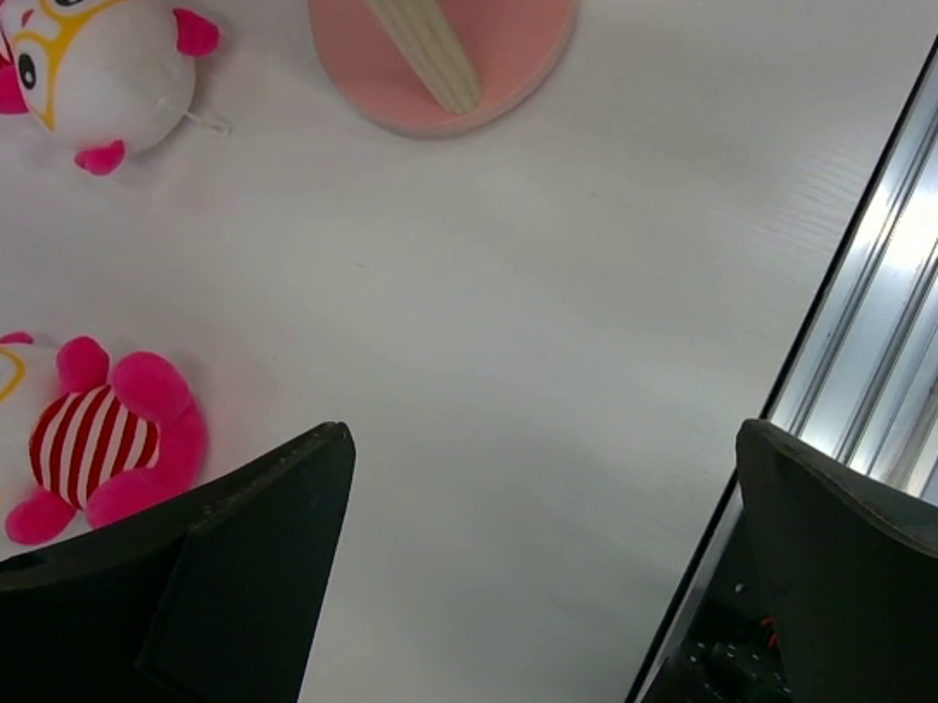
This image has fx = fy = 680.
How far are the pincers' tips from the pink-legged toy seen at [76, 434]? About 0.384 metres straight-line.
